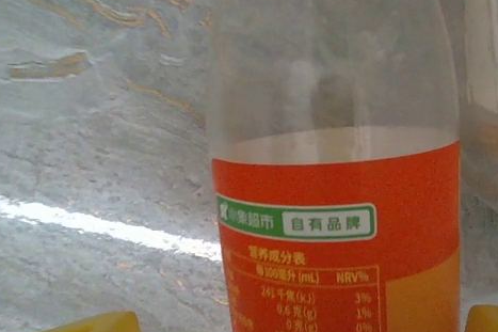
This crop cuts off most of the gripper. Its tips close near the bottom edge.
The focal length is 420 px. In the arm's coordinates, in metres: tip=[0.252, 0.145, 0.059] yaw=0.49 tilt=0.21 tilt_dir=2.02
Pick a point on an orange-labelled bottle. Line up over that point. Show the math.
Orange-labelled bottle: at (335, 267)
Going straight down, the gripper lands at: (303, 329)
Error right in the image ≈ 0.006 m
Error up in the image ≈ 0.022 m
Image right, in the arm's axes = (cos(yaw), sin(yaw)) = (cos(0.49), sin(0.49)) = (0.882, 0.471)
Image up, in the arm's axes = (-sin(yaw), cos(yaw)) = (-0.471, 0.882)
Move = error right × image right + error up × image up = 0.006 × (0.882, 0.471) + 0.022 × (-0.471, 0.882) = (-0.005, 0.022) m
Goal = tip + move = (0.252, 0.145) + (-0.005, 0.022) = (0.247, 0.167) m
Length of the move = √((-0.005)² + 0.022²) = 0.023 m
Lined up before moving (within 0.02 m)? 0.023 ≥ 0.02, so no
